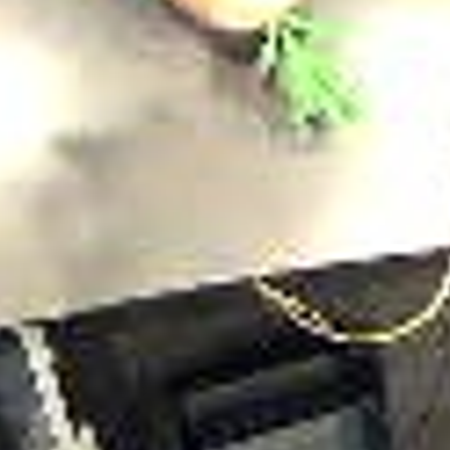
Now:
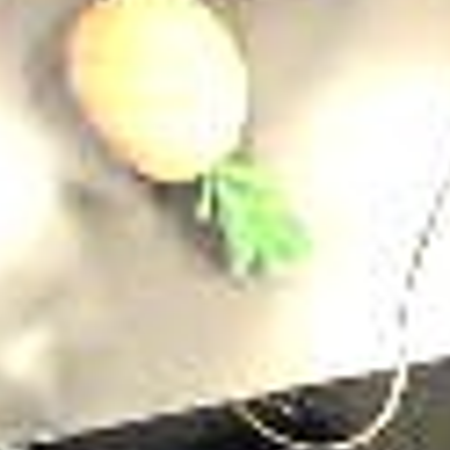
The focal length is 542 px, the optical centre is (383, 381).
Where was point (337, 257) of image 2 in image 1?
[397, 126]
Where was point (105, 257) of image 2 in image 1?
[155, 119]
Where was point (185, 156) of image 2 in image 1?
[250, 0]
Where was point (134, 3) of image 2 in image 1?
out of view
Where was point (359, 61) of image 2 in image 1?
out of view
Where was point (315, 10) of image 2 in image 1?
out of view
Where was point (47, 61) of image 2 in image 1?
out of view
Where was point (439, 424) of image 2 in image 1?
out of view
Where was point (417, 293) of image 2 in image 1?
out of view
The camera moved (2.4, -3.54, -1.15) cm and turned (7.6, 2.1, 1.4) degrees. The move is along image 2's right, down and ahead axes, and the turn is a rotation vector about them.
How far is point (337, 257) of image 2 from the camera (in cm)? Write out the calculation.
Same point in image 1: (397, 126)
Lens distortion: too large to triangulate
Depth ≈ 36.1 cm
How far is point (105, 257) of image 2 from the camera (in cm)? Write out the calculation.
Same point in image 1: (155, 119)
Lens distortion: too large to triangulate
Depth ≈ 29.8 cm
